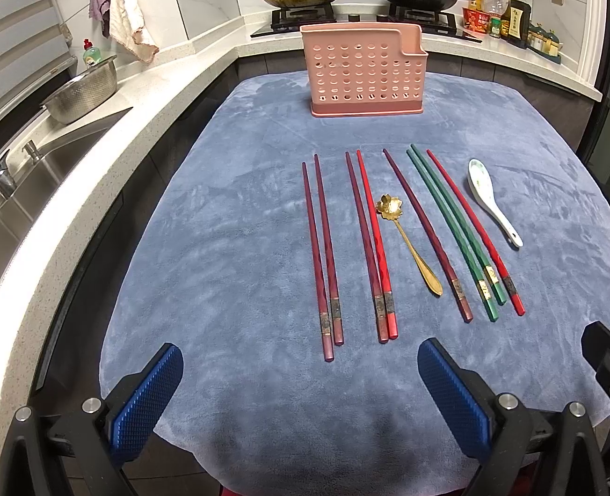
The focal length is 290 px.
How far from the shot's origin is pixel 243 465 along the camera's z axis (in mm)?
172

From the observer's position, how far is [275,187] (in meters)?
0.34

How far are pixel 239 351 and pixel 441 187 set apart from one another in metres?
0.28

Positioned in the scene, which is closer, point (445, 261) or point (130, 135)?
point (445, 261)

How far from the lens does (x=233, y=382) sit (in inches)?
8.22

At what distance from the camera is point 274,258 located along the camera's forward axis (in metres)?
0.28

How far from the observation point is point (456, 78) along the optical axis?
51.8 centimetres

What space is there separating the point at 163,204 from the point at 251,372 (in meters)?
0.26

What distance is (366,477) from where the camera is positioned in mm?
154

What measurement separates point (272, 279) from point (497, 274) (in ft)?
0.72

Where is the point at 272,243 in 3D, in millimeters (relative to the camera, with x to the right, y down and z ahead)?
(-32, -5, 287)

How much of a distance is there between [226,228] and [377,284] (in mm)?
169

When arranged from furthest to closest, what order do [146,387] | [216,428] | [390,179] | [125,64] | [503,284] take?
[125,64] → [390,179] → [503,284] → [216,428] → [146,387]

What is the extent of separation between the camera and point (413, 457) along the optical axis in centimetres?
15.7

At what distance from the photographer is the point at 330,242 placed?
0.28 m

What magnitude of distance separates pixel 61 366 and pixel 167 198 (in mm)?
264

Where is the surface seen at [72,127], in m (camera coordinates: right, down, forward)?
(-0.614, -0.330, 0.529)

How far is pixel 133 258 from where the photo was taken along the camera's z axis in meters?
0.30

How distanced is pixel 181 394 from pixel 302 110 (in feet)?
1.46

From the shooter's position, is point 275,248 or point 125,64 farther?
point 125,64

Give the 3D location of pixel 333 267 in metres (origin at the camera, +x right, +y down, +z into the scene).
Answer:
(0.026, 0.018, 0.258)

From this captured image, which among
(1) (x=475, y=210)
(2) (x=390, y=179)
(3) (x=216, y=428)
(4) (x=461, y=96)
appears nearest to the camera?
(3) (x=216, y=428)

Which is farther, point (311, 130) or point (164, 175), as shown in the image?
point (164, 175)
